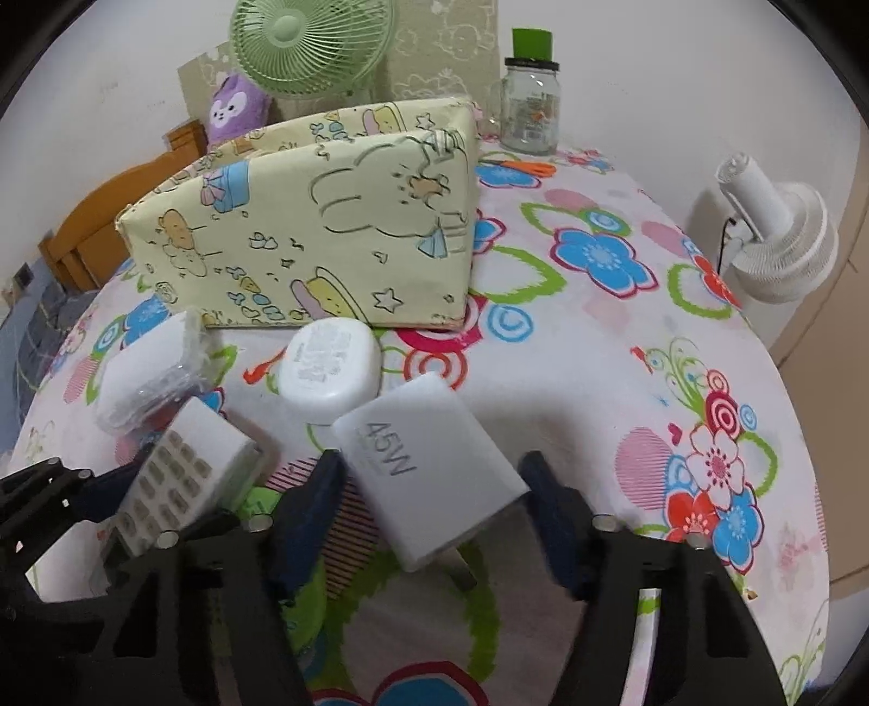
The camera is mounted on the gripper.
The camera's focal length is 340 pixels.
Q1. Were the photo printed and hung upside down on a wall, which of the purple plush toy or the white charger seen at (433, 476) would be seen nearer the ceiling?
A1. the white charger

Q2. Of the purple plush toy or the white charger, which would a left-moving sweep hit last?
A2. the purple plush toy

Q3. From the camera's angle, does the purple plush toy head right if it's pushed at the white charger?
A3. yes

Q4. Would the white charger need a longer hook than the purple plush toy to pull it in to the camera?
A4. no

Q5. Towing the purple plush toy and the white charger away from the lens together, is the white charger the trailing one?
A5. yes

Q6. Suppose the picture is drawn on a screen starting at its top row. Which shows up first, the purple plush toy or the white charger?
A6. the purple plush toy

